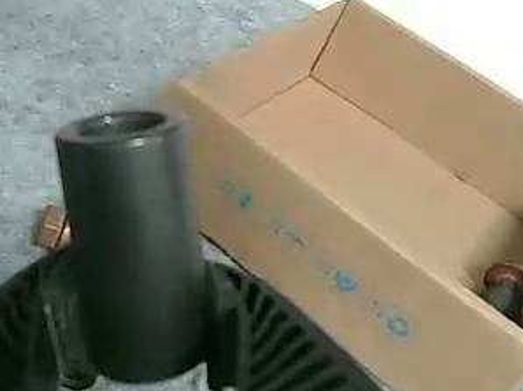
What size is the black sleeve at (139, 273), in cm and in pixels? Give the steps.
True size ~ 3.8 cm
Edge pixels: (115, 110), (156, 380)
Size in the image = sqrt((156 - 115)**2 + (380 - 110)**2) = 273 px
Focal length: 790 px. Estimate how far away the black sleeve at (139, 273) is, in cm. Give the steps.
Distance from the camera = focal length * true size / size in the image = 790 * 3.8 / 273 = 11.0 cm
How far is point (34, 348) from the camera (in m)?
0.097
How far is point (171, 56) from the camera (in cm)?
39.8
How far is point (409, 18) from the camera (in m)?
0.470
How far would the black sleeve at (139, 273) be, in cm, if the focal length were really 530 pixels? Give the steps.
Distance from the camera = focal length * true size / size in the image = 530 * 3.8 / 273 = 7.4 cm
